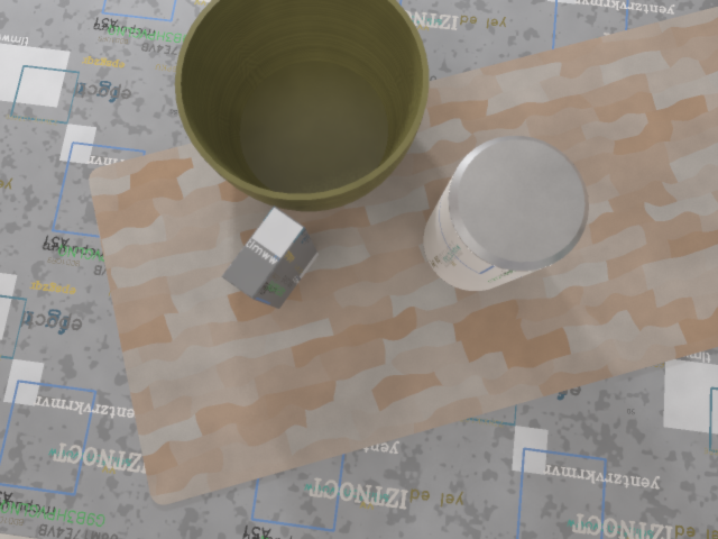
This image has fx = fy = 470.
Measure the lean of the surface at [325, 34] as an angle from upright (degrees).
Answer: 19°
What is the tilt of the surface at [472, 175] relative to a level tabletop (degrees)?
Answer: 0°
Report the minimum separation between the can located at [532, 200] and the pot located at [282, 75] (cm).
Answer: 3 centimetres
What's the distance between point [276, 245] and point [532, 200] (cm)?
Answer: 14 centimetres
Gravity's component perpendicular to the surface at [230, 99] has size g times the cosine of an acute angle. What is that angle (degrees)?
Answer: 68°
